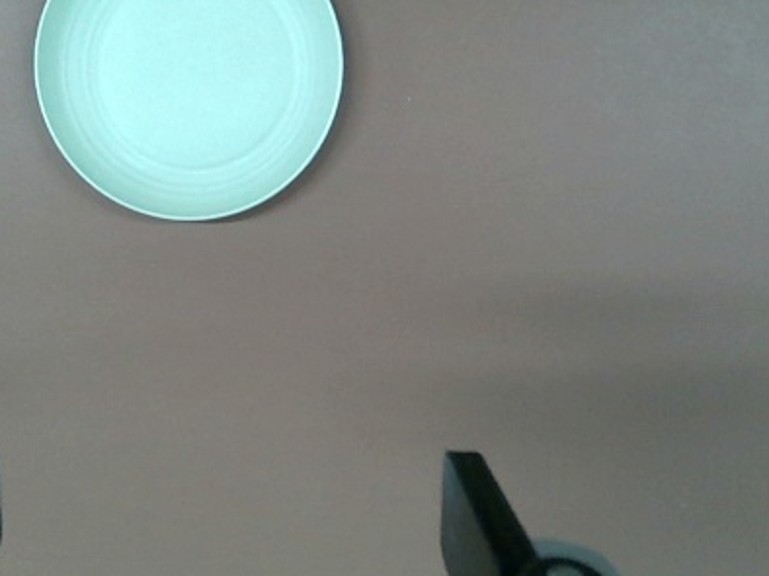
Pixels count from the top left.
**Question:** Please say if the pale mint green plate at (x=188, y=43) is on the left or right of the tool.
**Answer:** left

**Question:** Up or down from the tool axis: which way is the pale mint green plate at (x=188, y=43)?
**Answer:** up

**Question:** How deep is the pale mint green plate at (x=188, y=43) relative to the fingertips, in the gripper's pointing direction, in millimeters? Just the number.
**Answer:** 422

